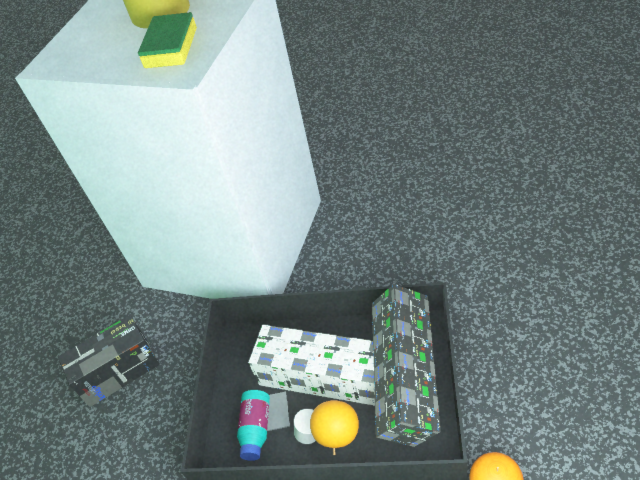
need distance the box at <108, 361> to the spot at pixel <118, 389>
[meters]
0.080

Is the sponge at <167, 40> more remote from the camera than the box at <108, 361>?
No

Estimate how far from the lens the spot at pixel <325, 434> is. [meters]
0.907

